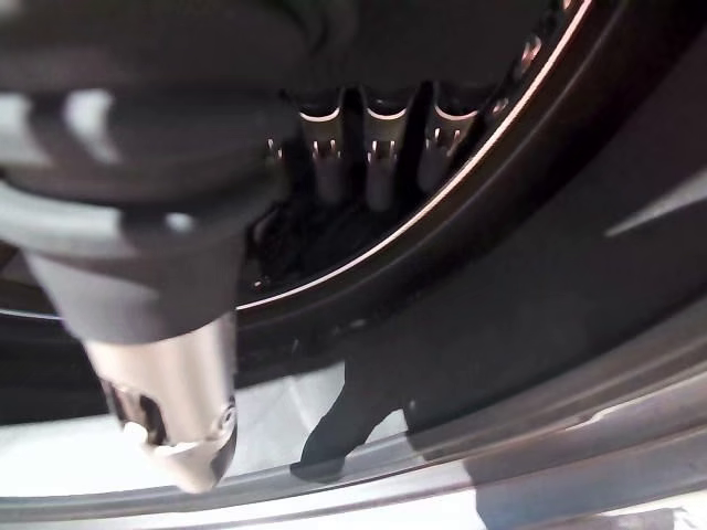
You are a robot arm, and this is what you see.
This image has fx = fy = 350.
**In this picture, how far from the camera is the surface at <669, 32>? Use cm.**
Approximately 8.4 centimeters.

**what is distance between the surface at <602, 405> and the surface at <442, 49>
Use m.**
Around 0.087 meters.

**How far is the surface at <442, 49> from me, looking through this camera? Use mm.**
About 64 millimeters from the camera.

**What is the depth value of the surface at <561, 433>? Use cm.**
9.8 centimeters.

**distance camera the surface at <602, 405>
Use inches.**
The depth is 3.3 inches.

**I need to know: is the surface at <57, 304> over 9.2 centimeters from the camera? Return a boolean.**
False

